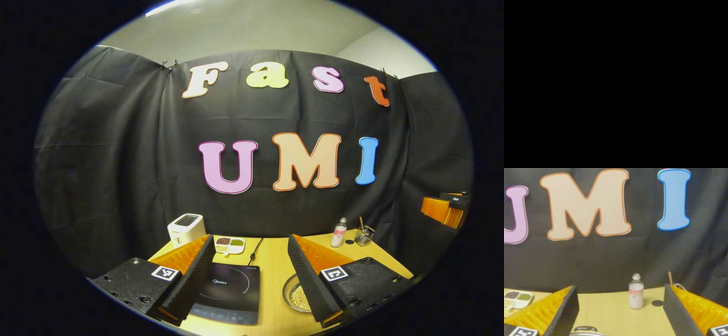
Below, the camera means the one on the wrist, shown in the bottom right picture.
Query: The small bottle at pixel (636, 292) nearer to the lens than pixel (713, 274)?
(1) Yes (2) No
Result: (1)
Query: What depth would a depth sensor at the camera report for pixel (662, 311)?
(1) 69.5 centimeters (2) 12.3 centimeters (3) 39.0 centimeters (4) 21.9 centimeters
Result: (1)
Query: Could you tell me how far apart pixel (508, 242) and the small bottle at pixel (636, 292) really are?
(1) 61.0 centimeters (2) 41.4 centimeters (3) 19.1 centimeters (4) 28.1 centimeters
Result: (1)
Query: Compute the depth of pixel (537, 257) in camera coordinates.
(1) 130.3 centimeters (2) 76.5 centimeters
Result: (2)
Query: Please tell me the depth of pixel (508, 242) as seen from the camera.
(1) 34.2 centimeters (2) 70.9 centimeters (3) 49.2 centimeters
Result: (2)
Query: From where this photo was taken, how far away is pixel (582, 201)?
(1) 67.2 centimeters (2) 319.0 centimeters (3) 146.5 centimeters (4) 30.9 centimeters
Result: (1)
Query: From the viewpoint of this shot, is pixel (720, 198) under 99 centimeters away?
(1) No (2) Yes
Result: (2)
